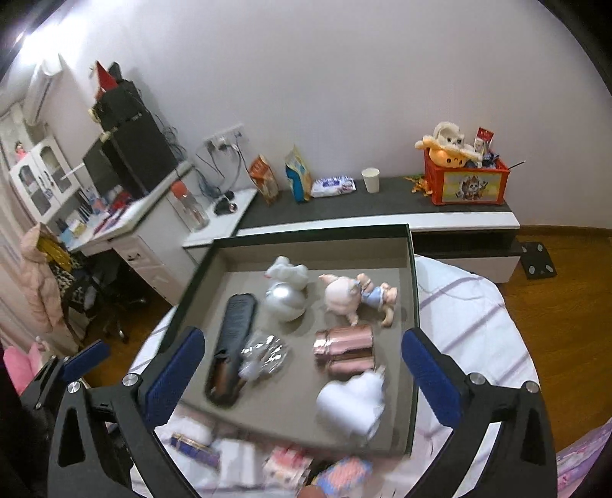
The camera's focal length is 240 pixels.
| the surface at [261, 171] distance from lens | 101 centimetres |
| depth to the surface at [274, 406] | 21 centimetres |
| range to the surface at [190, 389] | 25 centimetres |
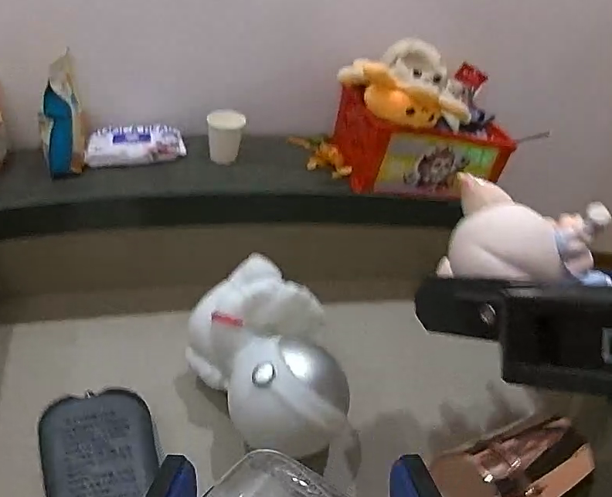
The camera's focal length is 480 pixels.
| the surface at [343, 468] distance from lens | 17 centimetres |
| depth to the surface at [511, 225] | 14 centimetres |
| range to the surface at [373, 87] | 82 centimetres |
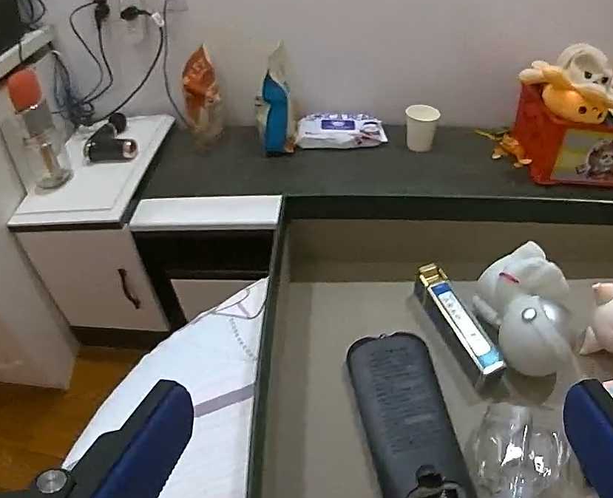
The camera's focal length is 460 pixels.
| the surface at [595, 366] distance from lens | 23 centimetres |
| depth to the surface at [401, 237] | 28 centimetres |
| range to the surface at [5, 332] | 86 centimetres |
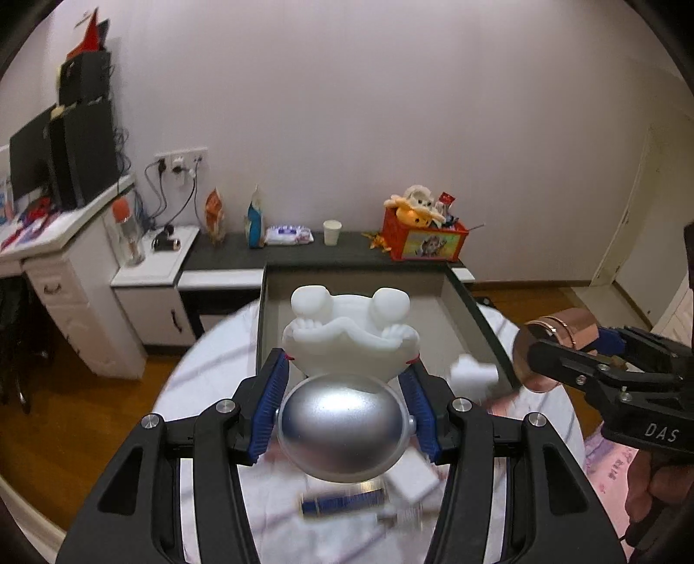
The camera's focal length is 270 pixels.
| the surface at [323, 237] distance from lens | 116 centimetres |
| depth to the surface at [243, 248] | 103 centimetres |
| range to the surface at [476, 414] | 7 centimetres |
